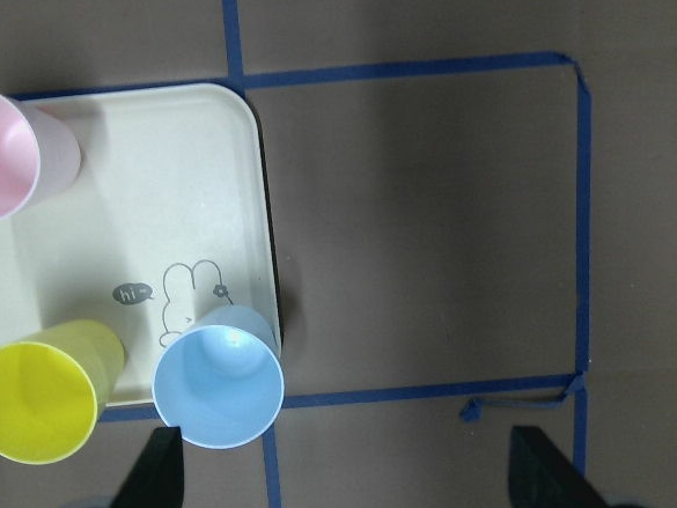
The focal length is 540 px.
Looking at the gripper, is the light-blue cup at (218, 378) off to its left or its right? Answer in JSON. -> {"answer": "left"}
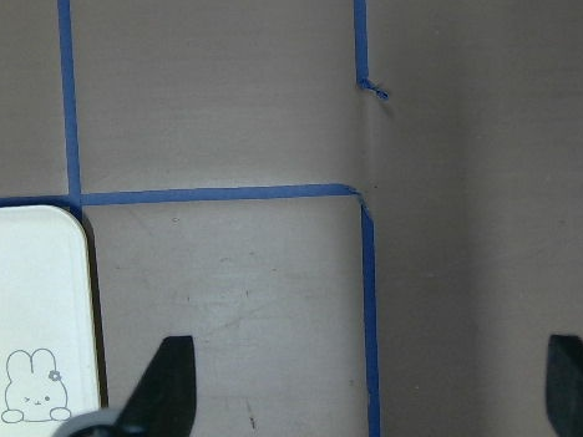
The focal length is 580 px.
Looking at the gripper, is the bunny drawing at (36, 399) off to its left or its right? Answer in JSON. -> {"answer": "left"}
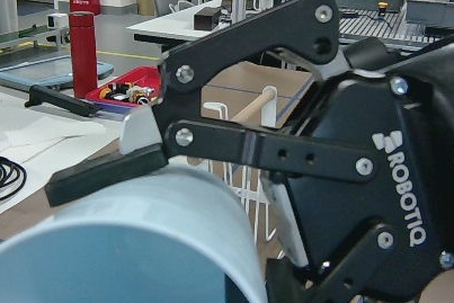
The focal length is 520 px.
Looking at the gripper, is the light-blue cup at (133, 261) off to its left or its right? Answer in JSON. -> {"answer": "left"}
